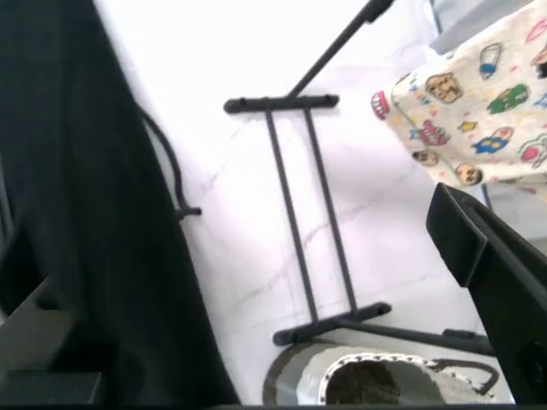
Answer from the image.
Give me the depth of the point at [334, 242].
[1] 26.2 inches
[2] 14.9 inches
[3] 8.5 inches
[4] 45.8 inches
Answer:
4
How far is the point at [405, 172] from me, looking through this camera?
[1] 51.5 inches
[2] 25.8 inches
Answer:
1
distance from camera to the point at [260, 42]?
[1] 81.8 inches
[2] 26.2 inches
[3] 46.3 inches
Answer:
3
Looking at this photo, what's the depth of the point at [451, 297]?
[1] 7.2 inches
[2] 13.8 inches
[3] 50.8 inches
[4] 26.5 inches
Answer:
3
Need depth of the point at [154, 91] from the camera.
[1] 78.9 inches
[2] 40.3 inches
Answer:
2
